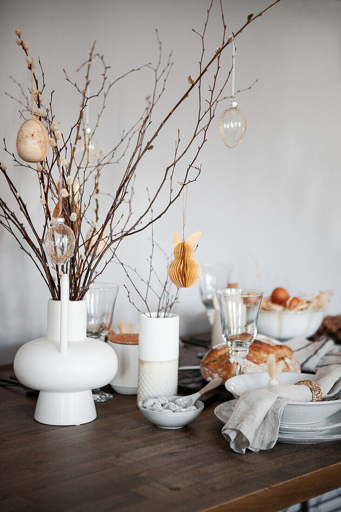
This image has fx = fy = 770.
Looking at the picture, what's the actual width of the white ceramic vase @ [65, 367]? about 0.16 meters
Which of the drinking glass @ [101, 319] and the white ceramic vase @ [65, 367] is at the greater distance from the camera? the drinking glass
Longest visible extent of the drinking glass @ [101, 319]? about 0.21 meters
